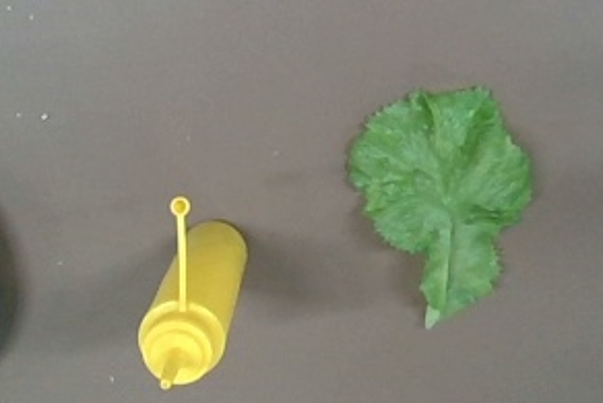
What distance is the green lettuce leaf from the camera at? Answer in a sentence.
=> The depth is 54.3 cm.
Please work out how wide the green lettuce leaf is. Tell me briefly.
=> About 11.3 cm across.
What's the spatial distance between the yellow squeeze bottle @ (188, 319) and the green lettuce leaf @ (440, 172)? Tell me briefly.
=> About 29.2 cm.
